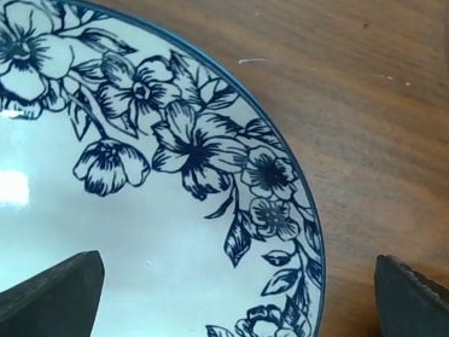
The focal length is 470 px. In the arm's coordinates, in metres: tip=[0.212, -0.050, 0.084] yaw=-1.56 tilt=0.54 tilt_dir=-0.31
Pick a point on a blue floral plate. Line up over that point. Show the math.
Blue floral plate: pixel (57, 128)
Where the gripper would land: (222, 220)
Gap right in the picture ≈ -0.056 m
Gap up in the picture ≈ 0.039 m
Picture right, in the arm's axes = (cos(yaw), sin(yaw)) = (cos(-1.56), sin(-1.56)) = (0.011, -1.000)
Picture up, in the arm's axes = (-sin(yaw), cos(yaw)) = (1.000, 0.011)
Move = gap right × picture right + gap up × picture up = -0.056 × (0.011, -1.000) + 0.039 × (1.000, 0.011) = (0.038, 0.056) m
New position = tip + move = (0.212, -0.050) + (0.038, 0.056) = (0.250, 0.006) m
Distance to move = √(0.038² + 0.056²) = 0.068 m
Lined up before the move (within 0.02 m)? 0.068 ≥ 0.02, so no
